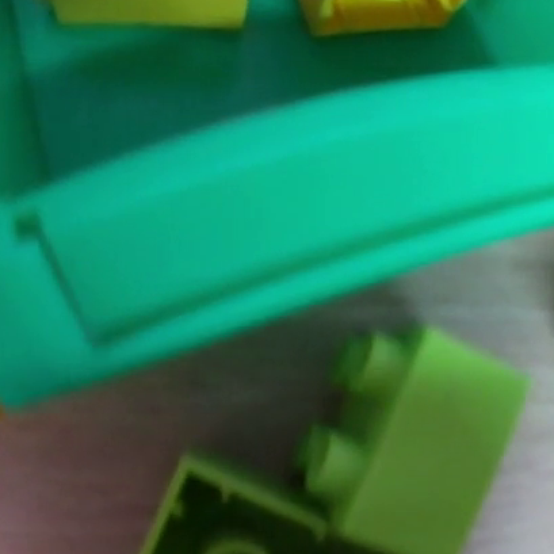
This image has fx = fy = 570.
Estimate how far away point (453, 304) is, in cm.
10.7
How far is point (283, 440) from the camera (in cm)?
10.5
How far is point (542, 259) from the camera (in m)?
0.108
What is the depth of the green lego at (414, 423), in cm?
7.9
